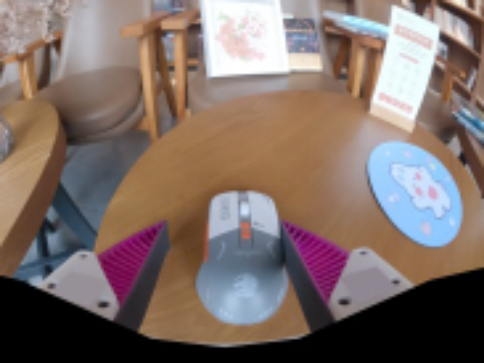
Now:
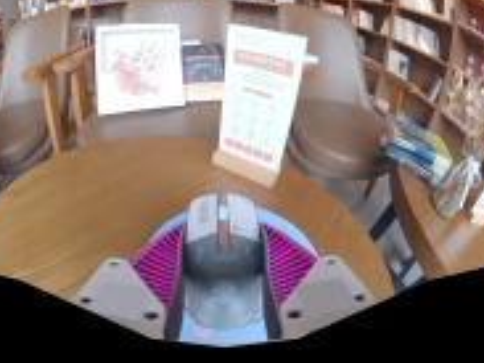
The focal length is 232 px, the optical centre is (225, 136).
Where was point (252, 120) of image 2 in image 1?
[403, 79]
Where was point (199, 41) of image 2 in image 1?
[293, 15]
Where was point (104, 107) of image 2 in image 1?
[215, 69]
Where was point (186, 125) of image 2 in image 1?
[301, 89]
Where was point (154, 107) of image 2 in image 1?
[262, 72]
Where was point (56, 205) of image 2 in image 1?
[254, 148]
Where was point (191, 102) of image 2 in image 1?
[294, 70]
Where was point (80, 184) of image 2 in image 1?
[268, 127]
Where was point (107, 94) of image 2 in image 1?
[216, 56]
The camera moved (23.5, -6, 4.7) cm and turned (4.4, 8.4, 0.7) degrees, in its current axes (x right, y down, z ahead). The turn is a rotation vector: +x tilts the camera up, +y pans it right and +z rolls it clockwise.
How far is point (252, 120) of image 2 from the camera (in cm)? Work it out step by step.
Same point in image 1: (403, 79)
Lens distortion: too large to triangulate
Depth by eye ≈ 32.1 cm
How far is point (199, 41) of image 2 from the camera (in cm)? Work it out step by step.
Same point in image 1: (293, 15)
Lens distortion: too large to triangulate
Depth by eye ≈ 82.1 cm
